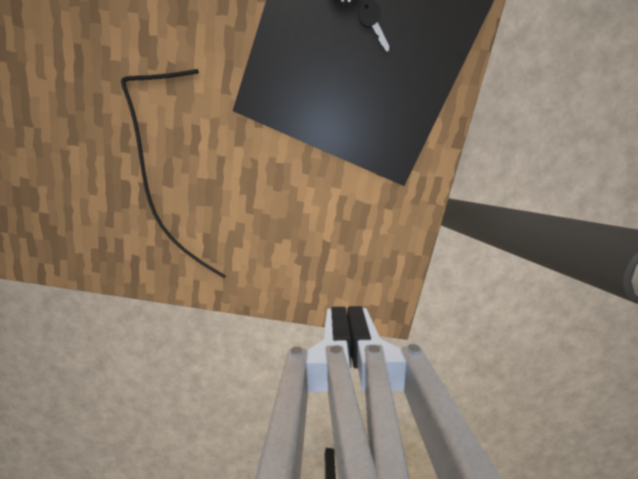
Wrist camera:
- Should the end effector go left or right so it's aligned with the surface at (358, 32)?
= right
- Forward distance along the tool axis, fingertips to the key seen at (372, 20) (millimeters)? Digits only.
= 187
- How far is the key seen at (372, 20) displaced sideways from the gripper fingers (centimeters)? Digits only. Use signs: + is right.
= +3.6
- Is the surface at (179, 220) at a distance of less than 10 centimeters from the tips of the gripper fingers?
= No
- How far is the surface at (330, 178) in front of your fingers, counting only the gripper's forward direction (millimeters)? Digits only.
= 187
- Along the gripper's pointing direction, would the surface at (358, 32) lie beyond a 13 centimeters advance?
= Yes
